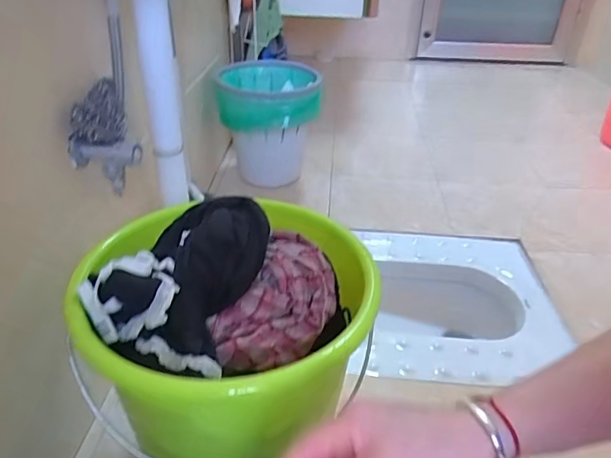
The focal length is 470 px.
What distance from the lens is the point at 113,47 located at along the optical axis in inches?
23.11

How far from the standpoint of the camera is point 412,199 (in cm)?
125.9

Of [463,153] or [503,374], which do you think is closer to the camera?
[503,374]

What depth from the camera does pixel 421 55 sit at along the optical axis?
218.2 centimetres

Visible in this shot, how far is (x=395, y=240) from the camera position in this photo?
1.073 m

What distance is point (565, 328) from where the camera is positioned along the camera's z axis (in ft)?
2.878

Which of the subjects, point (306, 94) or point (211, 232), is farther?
point (306, 94)

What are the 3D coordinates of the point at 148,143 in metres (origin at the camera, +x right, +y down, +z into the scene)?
(-0.249, -0.136, 0.743)

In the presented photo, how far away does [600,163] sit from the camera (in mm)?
1392

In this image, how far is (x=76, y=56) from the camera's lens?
1.957 feet

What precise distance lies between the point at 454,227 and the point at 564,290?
10.48 inches

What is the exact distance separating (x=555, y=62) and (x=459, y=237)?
159.7cm

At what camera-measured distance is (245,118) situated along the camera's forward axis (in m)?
1.112

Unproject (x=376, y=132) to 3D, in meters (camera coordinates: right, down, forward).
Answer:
(0.248, -0.340, 1.646)

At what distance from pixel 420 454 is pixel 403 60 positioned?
2.127 m

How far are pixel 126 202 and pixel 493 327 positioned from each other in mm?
782

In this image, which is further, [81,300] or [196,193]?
[196,193]

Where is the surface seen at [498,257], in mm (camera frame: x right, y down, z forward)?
(428, 62, 1041)

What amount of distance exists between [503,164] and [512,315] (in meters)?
0.855

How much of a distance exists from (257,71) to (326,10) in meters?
1.413

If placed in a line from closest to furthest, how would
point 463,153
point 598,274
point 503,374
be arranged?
1. point 503,374
2. point 598,274
3. point 463,153

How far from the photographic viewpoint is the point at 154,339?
45.6cm

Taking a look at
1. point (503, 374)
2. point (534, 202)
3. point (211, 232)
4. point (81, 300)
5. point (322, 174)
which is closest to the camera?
point (81, 300)
